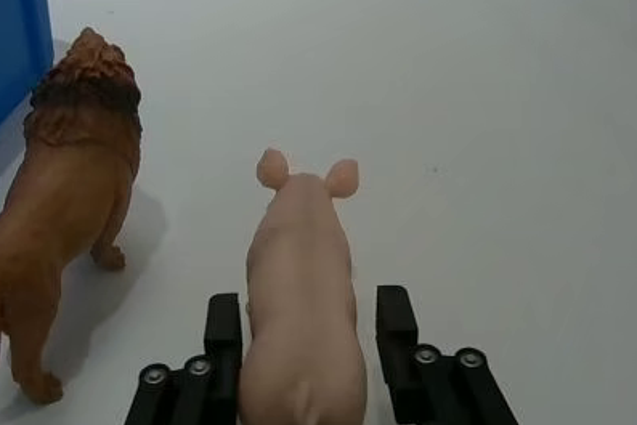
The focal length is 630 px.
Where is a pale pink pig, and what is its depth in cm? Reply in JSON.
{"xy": [304, 294], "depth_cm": 15.9}
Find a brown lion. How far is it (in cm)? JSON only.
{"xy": [60, 201], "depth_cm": 16.8}
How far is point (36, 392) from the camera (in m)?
0.171
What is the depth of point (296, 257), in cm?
16.7
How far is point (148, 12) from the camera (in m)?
0.343
